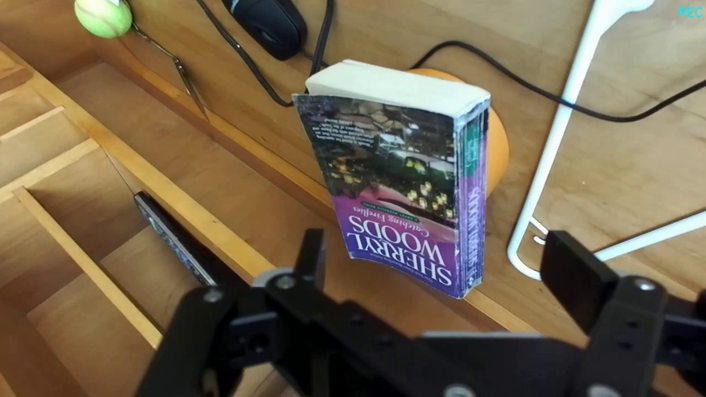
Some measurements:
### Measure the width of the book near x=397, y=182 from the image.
0.113 meters

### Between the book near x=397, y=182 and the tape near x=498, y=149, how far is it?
0.078 meters

